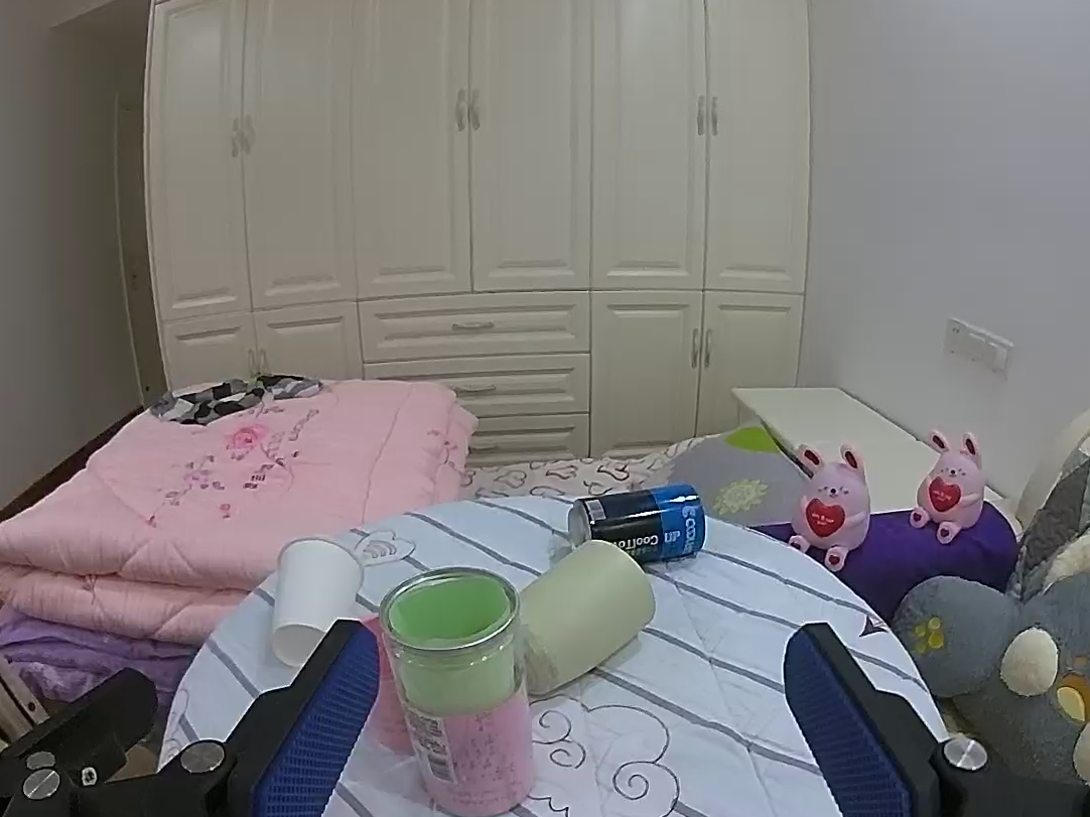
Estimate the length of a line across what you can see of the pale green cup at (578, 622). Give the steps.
Actual size ≈ 7.3 cm
Edge pixels: (539, 577), (609, 658)
Size in pixels = √((609 - 539)² + (658 - 577)²) = 107 px
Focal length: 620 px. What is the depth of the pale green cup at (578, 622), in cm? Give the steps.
Distance = focal length · actual size / size in pixels = 620 · 7.3 / 107 = 42.3 cm
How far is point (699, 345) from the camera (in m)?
2.088
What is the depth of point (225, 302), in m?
1.835
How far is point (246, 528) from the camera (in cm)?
89.2
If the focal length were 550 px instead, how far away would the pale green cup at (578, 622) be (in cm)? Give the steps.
Distance = focal length · actual size / size in pixels = 550 · 7.3 / 107 = 37.5 cm
